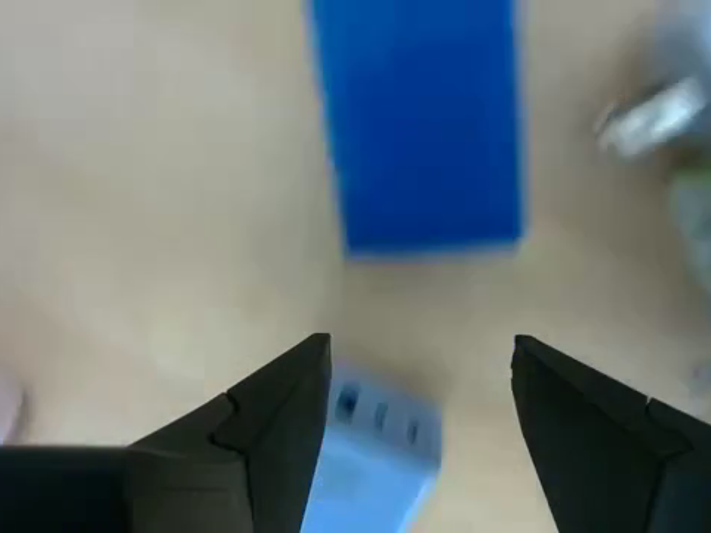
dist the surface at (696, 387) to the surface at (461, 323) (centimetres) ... 6.4
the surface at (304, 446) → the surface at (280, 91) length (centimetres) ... 8.3
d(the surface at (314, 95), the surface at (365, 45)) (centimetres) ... 3.6
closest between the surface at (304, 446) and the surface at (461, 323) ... surface at (304, 446)
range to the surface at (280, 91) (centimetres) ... 11.8
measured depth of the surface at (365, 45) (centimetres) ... 8.4
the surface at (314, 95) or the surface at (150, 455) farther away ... surface at (314, 95)
